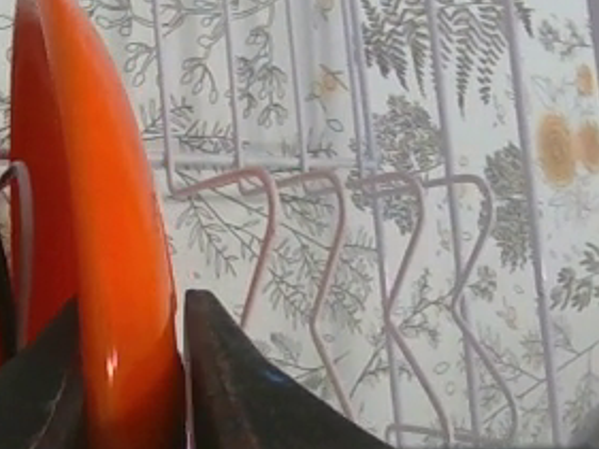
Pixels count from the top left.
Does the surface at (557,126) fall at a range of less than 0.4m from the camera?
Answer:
no
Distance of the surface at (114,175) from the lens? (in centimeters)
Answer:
11.5
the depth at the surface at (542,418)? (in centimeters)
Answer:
44.5
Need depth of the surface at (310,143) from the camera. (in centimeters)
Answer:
32.8
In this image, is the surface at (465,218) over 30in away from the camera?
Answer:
no
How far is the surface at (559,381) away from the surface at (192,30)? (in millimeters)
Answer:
281
